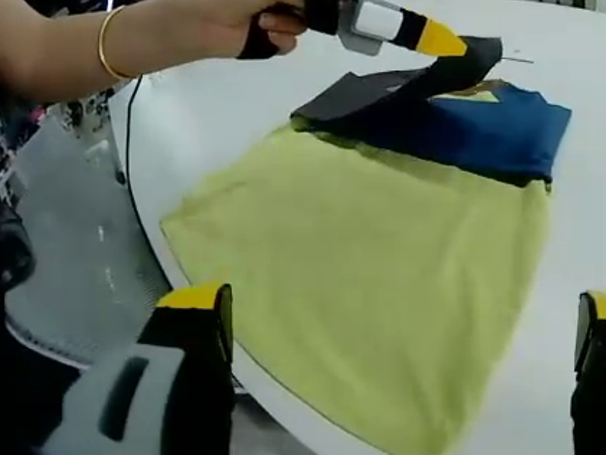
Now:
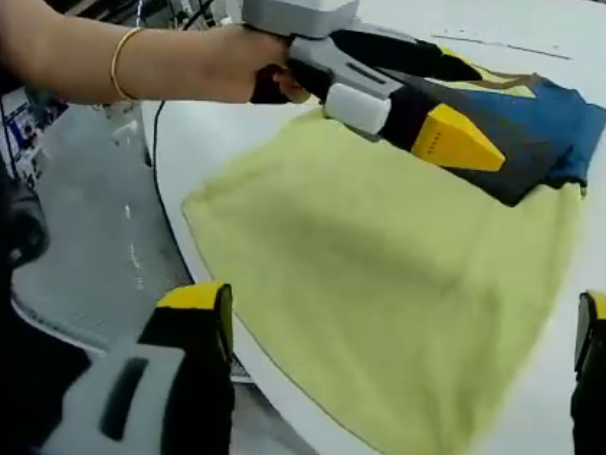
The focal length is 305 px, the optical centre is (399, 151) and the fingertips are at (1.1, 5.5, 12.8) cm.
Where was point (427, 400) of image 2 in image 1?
[415, 394]
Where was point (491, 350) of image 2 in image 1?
[470, 343]
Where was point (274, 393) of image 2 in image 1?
[264, 397]
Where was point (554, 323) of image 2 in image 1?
[527, 315]
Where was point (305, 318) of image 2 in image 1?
[290, 321]
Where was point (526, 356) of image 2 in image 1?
[503, 348]
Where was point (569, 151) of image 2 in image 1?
[533, 150]
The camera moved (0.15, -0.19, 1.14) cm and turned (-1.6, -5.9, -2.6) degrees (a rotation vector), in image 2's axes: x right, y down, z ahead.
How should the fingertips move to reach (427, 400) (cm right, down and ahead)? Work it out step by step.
Match in image 1: (415, 394)
Lens distortion: too large to triangulate
Depth by eye ≈ 12.8 cm
Right of the camera ≈ 1.6 cm
Down from the camera ≈ 14.0 cm
From the fingertips = (right, down, depth) - fingertips = (1.6, 14.0, 12.8) - (1.1, 5.5, 12.8) = (0.5, 8.5, 0.0) cm
Would the fingertips close on that exact spot? no
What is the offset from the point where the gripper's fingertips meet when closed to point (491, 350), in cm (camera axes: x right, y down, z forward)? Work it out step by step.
Match in image 1: (470, 343)
Lens distortion: too large to triangulate
Depth by eye ≈ 14.5 cm
Right of the camera ≈ 5.4 cm
Down from the camera ≈ 11.7 cm
From the fingertips = (right, down, depth) - fingertips = (5.4, 11.7, 14.5) - (1.1, 5.5, 12.8) = (4.3, 6.2, 1.7) cm
Would the fingertips close on that exact spot? no
